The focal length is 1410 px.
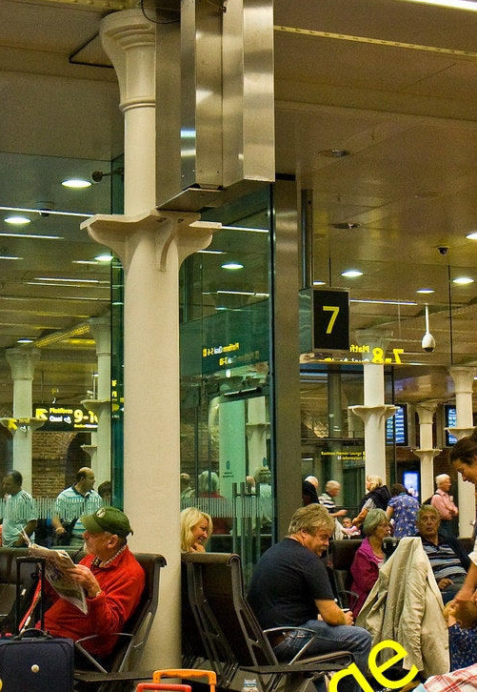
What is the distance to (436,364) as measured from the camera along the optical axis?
34.0 meters

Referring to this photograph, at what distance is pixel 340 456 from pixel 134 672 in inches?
944

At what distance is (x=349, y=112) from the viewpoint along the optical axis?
35.2 ft

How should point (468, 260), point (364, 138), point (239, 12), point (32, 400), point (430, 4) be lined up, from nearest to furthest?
point (239, 12) < point (430, 4) < point (364, 138) < point (32, 400) < point (468, 260)

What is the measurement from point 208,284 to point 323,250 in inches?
215

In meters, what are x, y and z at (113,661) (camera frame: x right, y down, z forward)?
(-0.69, 1.73, 7.94)

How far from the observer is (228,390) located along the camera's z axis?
1194 centimetres

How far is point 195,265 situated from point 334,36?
3288 millimetres

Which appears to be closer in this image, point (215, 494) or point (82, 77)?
point (82, 77)

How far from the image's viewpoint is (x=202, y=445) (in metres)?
11.9

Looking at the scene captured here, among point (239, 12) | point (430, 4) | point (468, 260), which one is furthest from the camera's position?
point (468, 260)

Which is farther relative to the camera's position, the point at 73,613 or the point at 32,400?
the point at 32,400

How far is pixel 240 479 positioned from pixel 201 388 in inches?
32.5

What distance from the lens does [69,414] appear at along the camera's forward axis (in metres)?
12.6

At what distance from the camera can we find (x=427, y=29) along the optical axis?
9200 mm

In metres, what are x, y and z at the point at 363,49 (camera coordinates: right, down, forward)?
(0.86, -2.04, 9.63)

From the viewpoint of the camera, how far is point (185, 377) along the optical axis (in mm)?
12057

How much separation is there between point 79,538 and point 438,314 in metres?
13.5

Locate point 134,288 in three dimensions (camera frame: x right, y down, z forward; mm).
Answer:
(-652, -363, 8869)

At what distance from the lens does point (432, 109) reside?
11.0 meters

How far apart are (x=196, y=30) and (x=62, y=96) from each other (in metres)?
3.10

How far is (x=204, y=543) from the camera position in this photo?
954 centimetres

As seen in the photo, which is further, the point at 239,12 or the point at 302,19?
the point at 302,19
